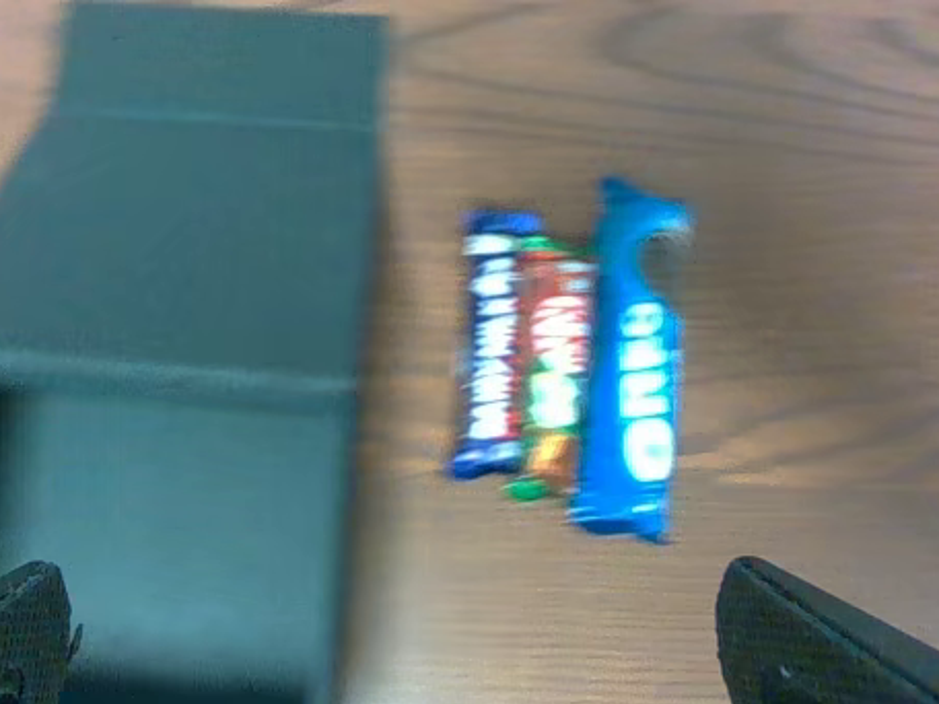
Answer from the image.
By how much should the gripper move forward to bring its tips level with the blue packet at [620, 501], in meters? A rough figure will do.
0.20 meters.

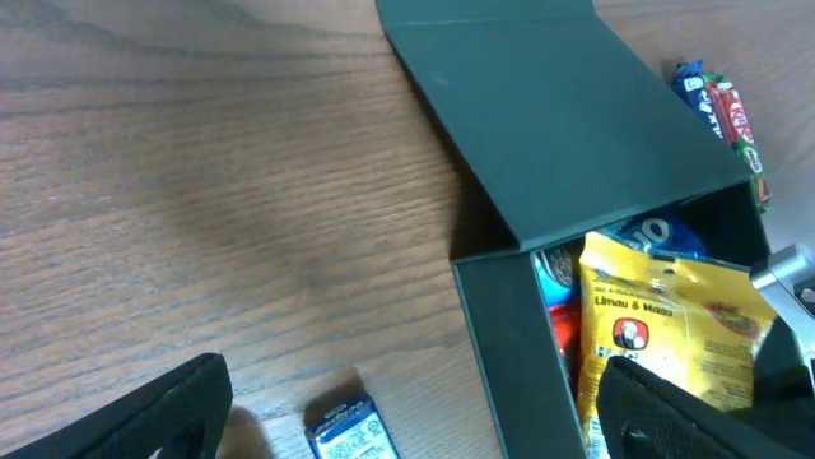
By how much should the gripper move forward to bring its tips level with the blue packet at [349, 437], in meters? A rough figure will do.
0.08 meters.

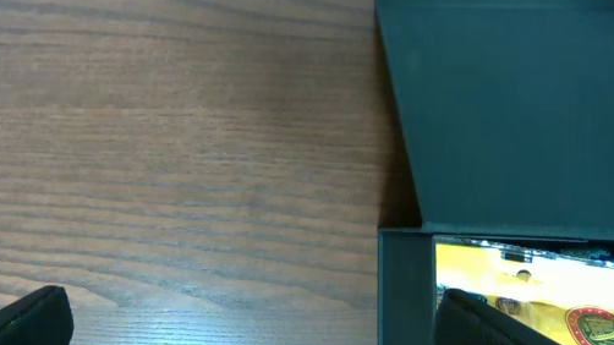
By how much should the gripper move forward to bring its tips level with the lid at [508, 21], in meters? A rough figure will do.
0.23 meters.

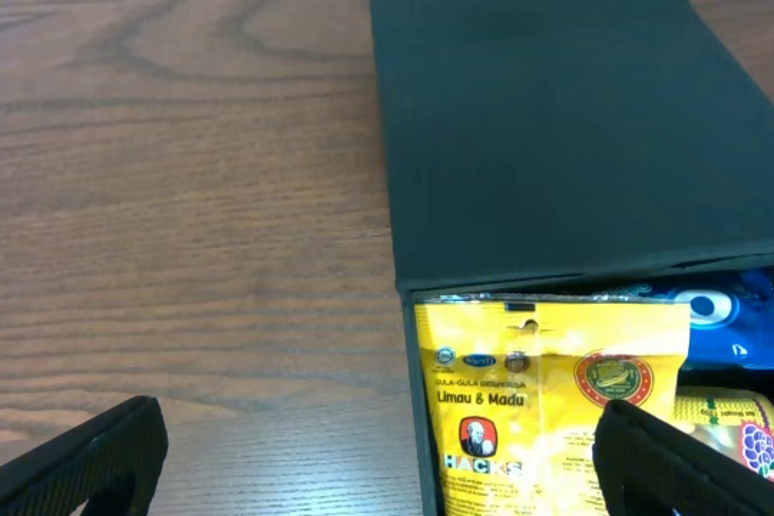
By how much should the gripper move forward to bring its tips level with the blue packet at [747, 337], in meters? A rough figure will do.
0.12 meters.

